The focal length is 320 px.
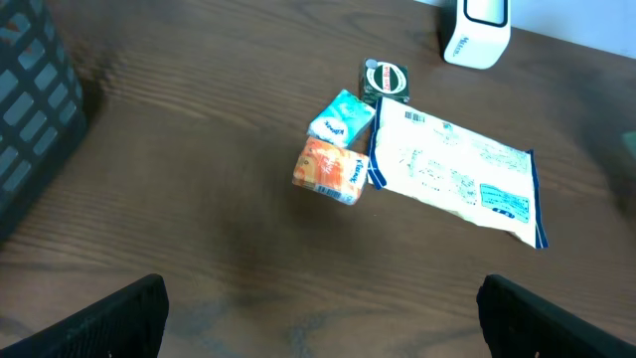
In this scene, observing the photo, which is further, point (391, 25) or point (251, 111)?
point (391, 25)

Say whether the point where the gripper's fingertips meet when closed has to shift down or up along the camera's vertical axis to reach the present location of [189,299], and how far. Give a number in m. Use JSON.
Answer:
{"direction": "down", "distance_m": 0.075}

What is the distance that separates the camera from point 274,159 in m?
0.370

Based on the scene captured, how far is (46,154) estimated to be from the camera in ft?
0.934

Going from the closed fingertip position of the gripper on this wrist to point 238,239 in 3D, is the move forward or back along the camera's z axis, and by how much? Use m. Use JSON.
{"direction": "forward", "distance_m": 0.226}

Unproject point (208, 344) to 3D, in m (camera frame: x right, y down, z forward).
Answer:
(-0.097, 0.142, 0.276)

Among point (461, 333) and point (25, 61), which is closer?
point (25, 61)

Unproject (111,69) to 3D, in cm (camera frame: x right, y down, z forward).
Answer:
(-25.1, -13.2, 38.4)

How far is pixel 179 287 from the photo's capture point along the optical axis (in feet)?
0.956

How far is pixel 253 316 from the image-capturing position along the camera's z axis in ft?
0.960

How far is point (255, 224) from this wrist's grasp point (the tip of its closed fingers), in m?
0.245

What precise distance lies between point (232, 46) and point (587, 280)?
1.747 feet

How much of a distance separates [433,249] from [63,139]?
391mm

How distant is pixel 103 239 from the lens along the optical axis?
0.297 m

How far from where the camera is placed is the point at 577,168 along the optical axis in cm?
45.7

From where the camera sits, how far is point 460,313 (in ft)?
1.085

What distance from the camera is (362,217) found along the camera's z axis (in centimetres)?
35.9

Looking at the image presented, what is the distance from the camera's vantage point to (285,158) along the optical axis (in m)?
0.373

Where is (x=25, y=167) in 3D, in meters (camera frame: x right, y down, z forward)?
(-0.244, -0.010, 0.264)

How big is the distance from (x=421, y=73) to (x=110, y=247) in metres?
0.454

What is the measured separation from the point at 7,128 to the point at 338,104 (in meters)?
0.296

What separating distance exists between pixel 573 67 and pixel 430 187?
44.9 cm

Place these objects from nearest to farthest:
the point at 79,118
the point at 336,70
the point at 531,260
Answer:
the point at 79,118 < the point at 531,260 < the point at 336,70

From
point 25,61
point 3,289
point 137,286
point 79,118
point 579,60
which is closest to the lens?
point 137,286

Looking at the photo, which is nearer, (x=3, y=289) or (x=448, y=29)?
(x=3, y=289)

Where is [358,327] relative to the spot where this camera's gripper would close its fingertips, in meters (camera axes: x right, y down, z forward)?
(0.037, 0.107, 0.210)

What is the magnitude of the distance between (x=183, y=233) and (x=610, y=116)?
664 millimetres
